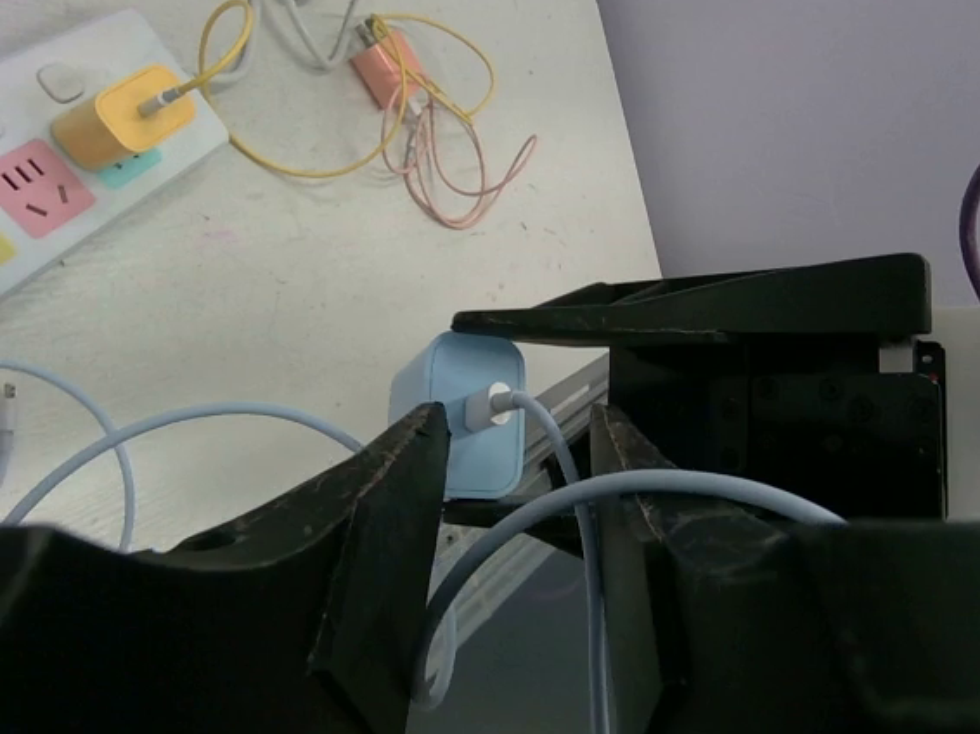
1. How much does the wrist need to advance for the fingertips to be even with the yellow plug (cm)? Return JSON.
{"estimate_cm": 16.3}
2. What's the camera depth reading for the white power strip at [56, 201] (cm)? Return JSON.
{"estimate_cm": 29.9}
3. what's the side-to-side gap from the fingers to the white power strip at [56, 201]
(Unit: cm) Return JSON. Positive means right.
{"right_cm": -21.1}
